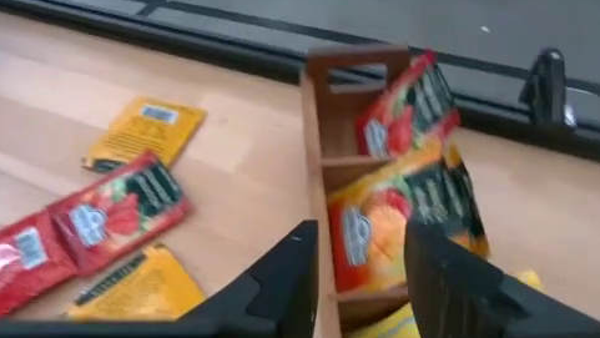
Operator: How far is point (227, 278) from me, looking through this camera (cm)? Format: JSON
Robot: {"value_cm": 23.7}
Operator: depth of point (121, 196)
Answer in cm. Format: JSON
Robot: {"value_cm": 27.5}
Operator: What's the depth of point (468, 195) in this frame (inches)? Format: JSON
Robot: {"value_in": 7.3}
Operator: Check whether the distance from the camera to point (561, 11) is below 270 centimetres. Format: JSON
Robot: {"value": true}
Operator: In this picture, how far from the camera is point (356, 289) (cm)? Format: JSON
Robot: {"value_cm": 19.2}
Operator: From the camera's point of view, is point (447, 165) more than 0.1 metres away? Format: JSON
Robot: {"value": true}
